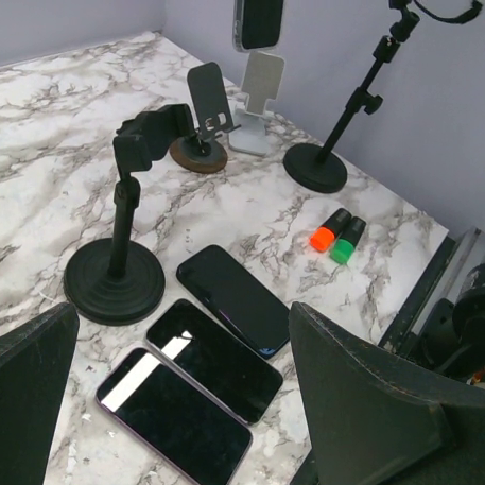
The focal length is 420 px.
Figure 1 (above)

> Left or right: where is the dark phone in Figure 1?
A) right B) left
B
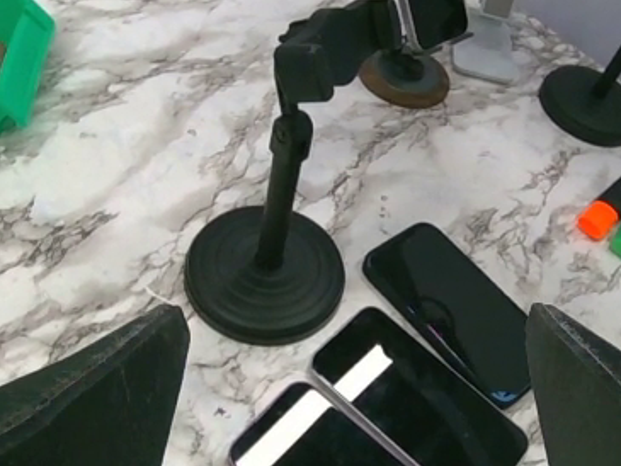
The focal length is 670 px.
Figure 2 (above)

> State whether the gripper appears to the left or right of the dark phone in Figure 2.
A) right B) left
B
